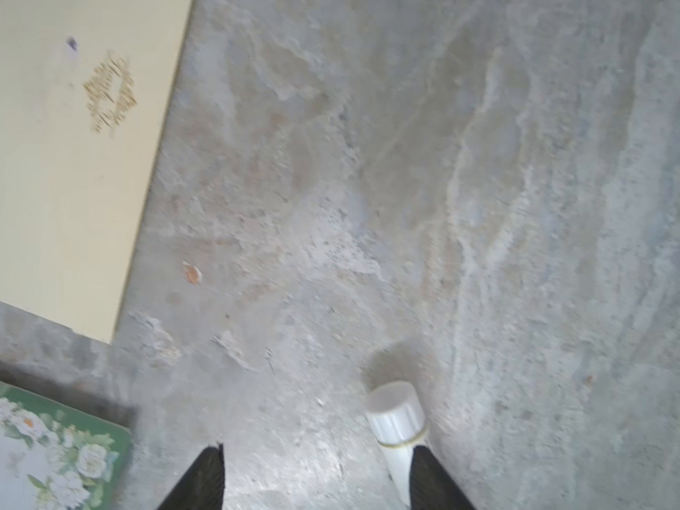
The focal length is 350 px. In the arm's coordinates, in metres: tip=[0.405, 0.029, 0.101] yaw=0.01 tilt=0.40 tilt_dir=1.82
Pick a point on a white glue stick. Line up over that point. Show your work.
White glue stick: pixel (398, 422)
Going straight down, the gripper lands at: (321, 357)
Offset right in the image ≈ 0.035 m
Offset up in the image ≈ -0.018 m
Image right, in the arm's axes = (cos(yaw), sin(yaw)) = (cos(0.01), sin(0.01)) = (1.000, 0.010)
Image up, in the arm's axes = (-sin(yaw), cos(yaw)) = (-0.010, 1.000)
Move = offset right × image right + offset up × image up = 0.035 × (1.000, 0.010) + (-0.018) × (-0.010, 1.000) = (0.035, -0.018) m
Goal = tip + move = (0.405, 0.029) + (0.035, -0.018) = (0.440, 0.011) m
Distance to move = √(0.035² + (-0.018)²) = 0.039 m
Lined up to begin with (within 0.02 m)? 0.039 ≥ 0.02, so no
